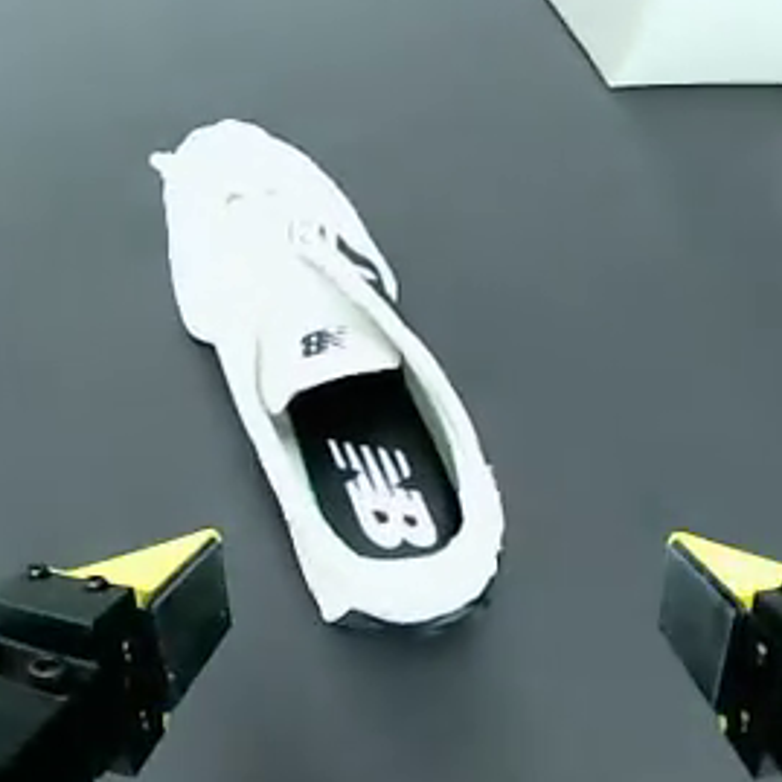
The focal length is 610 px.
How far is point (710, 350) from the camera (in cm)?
35.6
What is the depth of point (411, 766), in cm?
23.5
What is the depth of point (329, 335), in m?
0.234
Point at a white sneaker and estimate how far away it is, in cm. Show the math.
Location: (361, 434)
Edge pixels: (240, 414), (411, 334)
Size in pixels = √((411 − 240)² + (414 − 334)²) = 189 px
Physical size ≈ 7.7 cm
Distance from the camera = focal length × physical size ÷ size in pixels = 610 × 7.7 ÷ 189 = 24.9 cm
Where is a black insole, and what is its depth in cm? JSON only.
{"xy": [382, 486], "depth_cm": 25.9}
